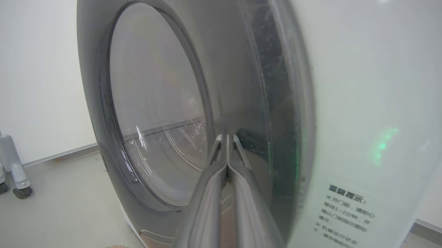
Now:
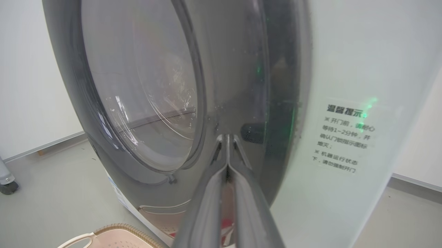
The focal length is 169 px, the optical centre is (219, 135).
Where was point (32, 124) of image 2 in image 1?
[53, 134]
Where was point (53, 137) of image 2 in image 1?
[70, 146]
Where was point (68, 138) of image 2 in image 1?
[84, 148]
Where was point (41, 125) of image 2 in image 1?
[60, 135]
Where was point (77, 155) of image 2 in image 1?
[90, 165]
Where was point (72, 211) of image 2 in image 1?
[79, 222]
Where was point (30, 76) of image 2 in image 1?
[55, 89]
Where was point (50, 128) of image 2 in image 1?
[68, 138]
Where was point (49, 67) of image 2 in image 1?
[74, 82]
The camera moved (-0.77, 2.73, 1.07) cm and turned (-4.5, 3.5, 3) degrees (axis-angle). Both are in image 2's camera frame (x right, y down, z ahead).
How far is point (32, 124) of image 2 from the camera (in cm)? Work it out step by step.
Same point in image 1: (53, 134)
Lens distortion: too large to triangulate
Depth by eye ≈ 80.3 cm
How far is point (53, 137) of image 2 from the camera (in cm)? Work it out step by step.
Same point in image 1: (70, 146)
Lens distortion: too large to triangulate
Depth by eye ≈ 88.5 cm
